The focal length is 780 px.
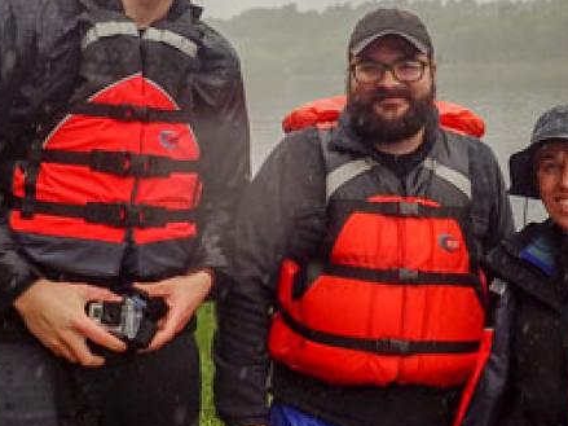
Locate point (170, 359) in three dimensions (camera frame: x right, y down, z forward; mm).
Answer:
(-419, 537, 2918)

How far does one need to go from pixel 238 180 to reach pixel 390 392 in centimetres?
105

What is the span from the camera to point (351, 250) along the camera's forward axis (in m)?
3.15

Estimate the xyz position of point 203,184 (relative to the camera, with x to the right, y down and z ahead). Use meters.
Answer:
(-0.31, -0.11, 3.07)

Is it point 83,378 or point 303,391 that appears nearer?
point 83,378

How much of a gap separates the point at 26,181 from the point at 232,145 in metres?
0.81

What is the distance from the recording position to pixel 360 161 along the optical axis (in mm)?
3231

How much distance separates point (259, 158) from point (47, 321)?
31.2 meters

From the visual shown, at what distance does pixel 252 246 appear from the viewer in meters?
3.19

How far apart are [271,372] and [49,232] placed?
50.8 inches

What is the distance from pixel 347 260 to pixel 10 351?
1.30 m

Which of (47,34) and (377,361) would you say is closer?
(47,34)

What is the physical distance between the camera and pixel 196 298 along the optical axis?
9.34 ft

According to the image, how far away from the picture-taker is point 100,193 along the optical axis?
2739 mm

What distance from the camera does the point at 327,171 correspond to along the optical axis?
3229 millimetres

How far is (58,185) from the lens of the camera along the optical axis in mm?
2693

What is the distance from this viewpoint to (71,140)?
8.87 feet

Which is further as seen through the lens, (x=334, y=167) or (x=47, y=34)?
(x=334, y=167)

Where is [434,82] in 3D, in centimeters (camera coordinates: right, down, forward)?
(64, -55, 329)

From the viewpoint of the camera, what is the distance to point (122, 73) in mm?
2761

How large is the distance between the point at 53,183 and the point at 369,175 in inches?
49.2
